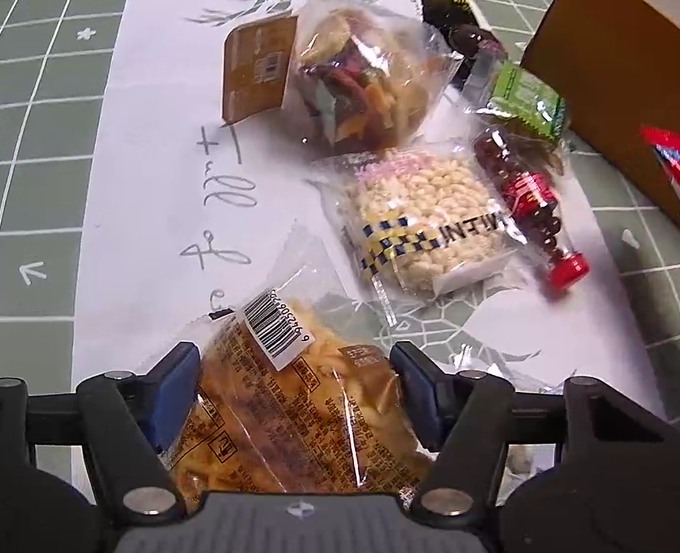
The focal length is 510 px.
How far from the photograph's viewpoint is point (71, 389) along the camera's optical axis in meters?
0.191

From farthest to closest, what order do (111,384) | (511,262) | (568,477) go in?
(511,262)
(111,384)
(568,477)

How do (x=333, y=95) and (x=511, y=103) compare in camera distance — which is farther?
(x=511, y=103)

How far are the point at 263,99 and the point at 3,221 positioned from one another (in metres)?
0.159

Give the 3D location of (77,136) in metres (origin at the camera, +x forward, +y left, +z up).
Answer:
(0.251, 0.148, 0.077)

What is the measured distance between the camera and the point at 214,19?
12.58 inches

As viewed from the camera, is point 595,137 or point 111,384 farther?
point 595,137

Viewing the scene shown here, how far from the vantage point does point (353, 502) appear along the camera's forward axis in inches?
2.49

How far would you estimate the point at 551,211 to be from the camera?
0.258m

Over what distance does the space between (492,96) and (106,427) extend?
27.8 centimetres

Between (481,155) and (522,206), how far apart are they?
0.140ft

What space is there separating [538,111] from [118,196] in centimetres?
24.8

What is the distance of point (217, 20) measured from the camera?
1.047 ft

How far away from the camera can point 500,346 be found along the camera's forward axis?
240 mm

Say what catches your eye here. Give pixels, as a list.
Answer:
- orange snack bag (297, 418)

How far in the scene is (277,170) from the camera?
0.870 feet

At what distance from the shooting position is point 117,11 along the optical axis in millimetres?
309

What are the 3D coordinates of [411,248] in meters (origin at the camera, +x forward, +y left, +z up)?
(0.230, -0.032, 0.013)
